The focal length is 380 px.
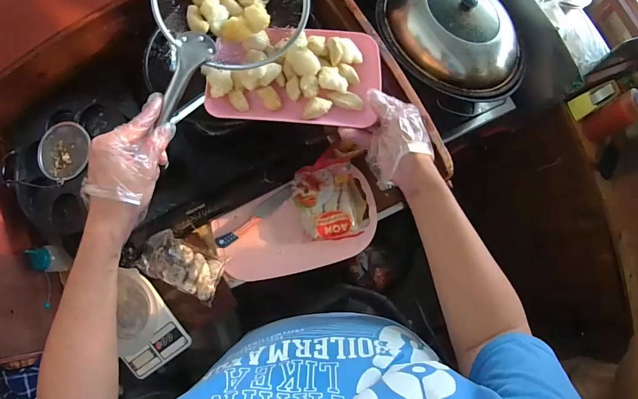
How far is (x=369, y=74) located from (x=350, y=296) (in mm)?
360

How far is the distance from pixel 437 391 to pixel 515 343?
138 millimetres

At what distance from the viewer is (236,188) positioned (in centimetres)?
74.5

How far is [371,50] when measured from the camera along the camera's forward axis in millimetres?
502

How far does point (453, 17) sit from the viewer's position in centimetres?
63.3

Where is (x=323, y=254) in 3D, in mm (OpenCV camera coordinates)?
(9, 111, 771)

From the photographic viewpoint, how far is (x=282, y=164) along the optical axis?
732mm

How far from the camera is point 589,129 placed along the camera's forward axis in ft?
2.71

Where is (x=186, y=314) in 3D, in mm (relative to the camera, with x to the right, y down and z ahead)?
(-265, 234, 708)

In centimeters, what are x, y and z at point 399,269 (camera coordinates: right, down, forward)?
(22.3, 18.6, 100.3)

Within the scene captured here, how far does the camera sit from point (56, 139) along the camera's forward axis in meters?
0.60

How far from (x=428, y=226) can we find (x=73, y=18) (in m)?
0.69

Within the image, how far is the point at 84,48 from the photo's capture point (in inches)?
23.83

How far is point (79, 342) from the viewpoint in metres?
0.31

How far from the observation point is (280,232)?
76.4cm

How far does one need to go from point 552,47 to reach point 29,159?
115.8 centimetres

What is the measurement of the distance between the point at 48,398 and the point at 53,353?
0.193 feet
